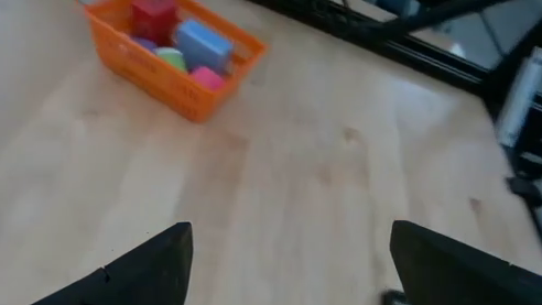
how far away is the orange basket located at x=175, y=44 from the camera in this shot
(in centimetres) It's about 40.6 centimetres away.
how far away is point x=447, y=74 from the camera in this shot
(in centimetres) It's about 60.1 centimetres away.
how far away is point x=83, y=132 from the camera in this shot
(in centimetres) It's about 30.7 centimetres away.
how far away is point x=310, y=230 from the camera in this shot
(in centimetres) It's about 32.5 centimetres away.
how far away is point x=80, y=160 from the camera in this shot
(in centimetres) It's about 28.9 centimetres away.
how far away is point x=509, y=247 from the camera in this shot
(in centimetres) It's about 40.5 centimetres away.
